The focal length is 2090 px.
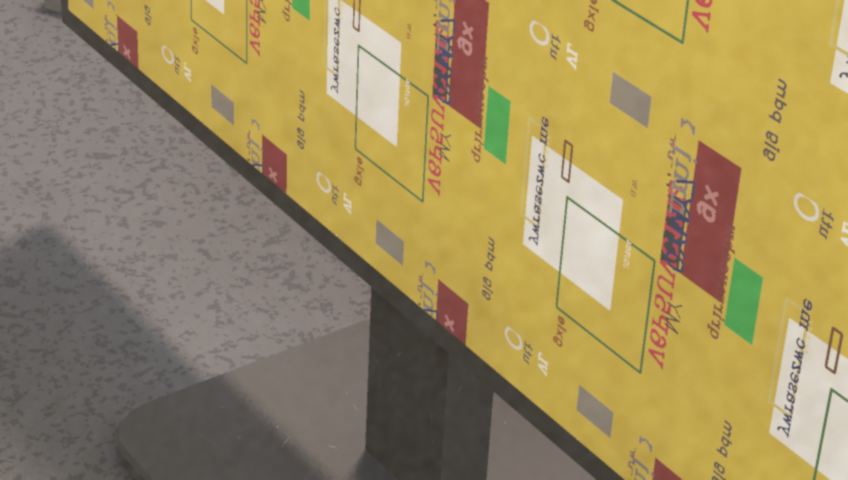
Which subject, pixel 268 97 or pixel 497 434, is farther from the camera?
pixel 497 434

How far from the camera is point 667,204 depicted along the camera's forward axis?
2.215 feet

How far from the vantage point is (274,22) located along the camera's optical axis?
2.803ft

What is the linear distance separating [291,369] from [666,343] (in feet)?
1.007

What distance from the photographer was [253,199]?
1107mm

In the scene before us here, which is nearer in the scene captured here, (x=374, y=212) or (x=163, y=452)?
(x=374, y=212)

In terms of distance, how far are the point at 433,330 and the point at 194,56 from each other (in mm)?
186

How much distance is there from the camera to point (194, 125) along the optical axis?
3.102 feet

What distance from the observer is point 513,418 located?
3.102 ft

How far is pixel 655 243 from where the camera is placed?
2.253 ft

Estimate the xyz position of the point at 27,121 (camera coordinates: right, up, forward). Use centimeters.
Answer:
(-22.1, 6.6, 116.4)

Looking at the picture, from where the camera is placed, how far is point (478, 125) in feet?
2.469

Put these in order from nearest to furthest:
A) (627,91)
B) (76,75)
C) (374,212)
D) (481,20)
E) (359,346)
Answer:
(627,91), (481,20), (374,212), (359,346), (76,75)

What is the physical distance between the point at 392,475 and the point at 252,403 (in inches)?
3.13

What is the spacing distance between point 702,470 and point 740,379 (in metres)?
0.046

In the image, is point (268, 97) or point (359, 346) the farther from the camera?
point (359, 346)

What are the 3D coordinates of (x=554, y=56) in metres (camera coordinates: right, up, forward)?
(0.044, 0.062, 0.702)

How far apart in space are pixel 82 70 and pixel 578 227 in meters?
0.563

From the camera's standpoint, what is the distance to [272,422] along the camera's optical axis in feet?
3.069

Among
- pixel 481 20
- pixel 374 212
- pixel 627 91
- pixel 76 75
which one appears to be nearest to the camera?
pixel 627 91

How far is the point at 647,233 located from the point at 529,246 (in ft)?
0.230

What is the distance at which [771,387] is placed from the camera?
65.9 centimetres

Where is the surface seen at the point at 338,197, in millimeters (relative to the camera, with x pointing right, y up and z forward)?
(-35, 17, 854)
